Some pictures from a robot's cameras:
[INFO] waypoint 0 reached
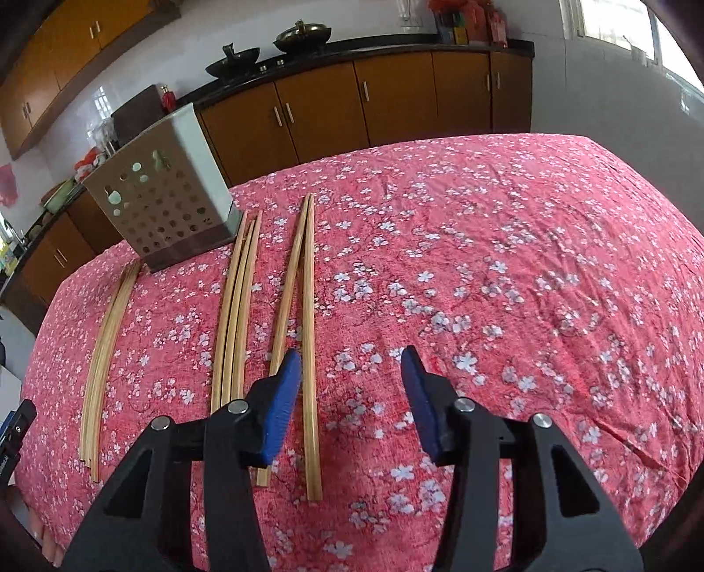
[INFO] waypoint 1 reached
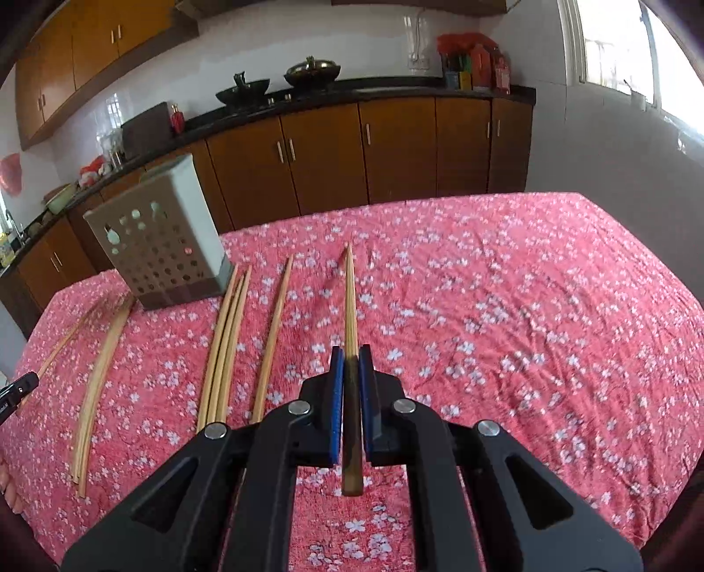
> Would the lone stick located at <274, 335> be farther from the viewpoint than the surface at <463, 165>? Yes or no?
no
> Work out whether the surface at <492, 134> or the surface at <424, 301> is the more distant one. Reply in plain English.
That's the surface at <492, 134>.
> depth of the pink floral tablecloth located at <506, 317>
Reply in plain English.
It's 19.7 centimetres away.
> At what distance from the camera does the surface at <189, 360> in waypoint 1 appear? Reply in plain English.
Its depth is about 19.9 centimetres.
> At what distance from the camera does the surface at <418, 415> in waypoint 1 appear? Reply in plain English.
Roughly 6.7 centimetres from the viewpoint.
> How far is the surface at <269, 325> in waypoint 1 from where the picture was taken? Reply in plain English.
The camera is 22.2 centimetres from the surface at <269, 325> in waypoint 1.
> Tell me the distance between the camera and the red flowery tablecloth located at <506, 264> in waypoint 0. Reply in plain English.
16.7 centimetres, roughly.
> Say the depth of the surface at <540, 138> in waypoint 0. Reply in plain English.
31.6 centimetres.
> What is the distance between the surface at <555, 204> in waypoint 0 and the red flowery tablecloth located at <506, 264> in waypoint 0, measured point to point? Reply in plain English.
Somewhere around 12.1 centimetres.
